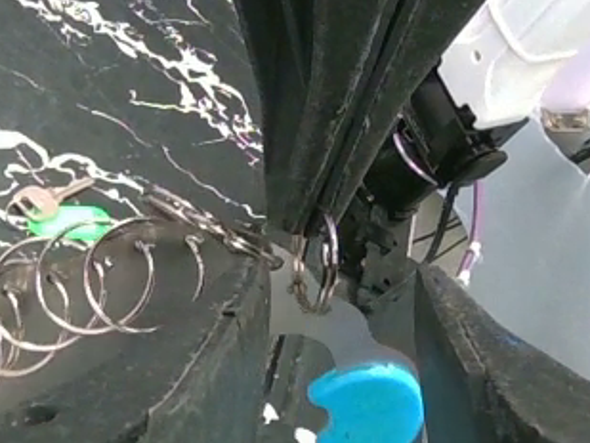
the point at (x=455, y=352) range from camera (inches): 4
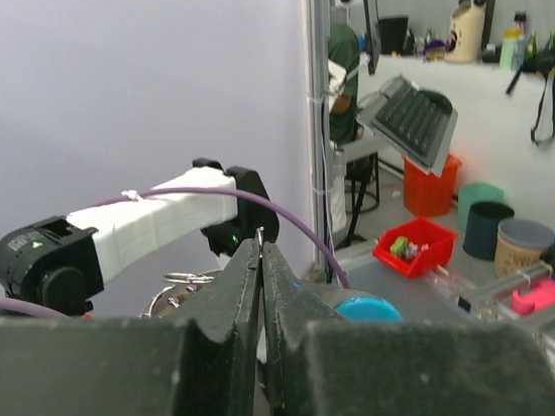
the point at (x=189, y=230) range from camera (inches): 17
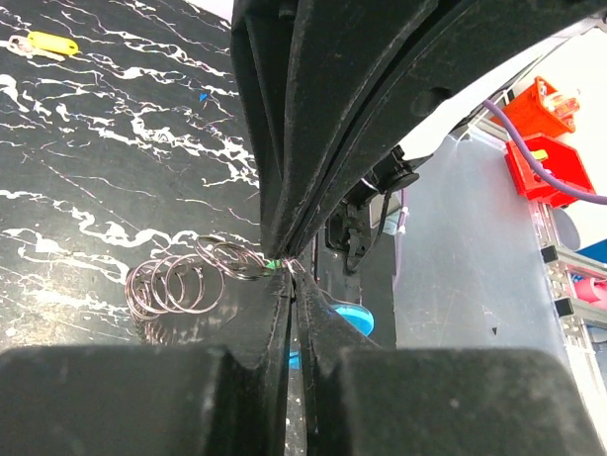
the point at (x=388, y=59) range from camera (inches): 3
